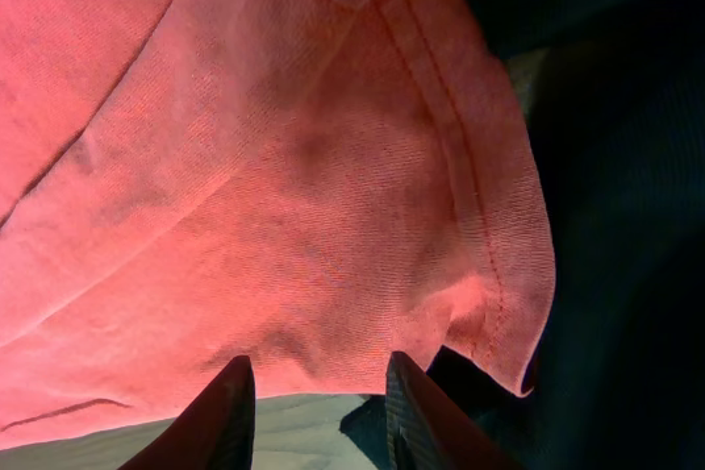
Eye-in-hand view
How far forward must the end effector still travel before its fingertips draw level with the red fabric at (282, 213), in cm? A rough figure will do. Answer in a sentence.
Depth-wise, along the approach, the red fabric at (282, 213) lies in front of the fingers by 5 centimeters.

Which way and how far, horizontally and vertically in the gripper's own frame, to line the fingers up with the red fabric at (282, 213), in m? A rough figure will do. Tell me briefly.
Move the gripper 0.01 meters left and 0.02 meters up.

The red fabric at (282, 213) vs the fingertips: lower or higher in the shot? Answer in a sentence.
In the shot, the red fabric at (282, 213) appears higher than the fingertips.

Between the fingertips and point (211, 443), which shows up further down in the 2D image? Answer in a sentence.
Point (211, 443) is further down in the 2D image.

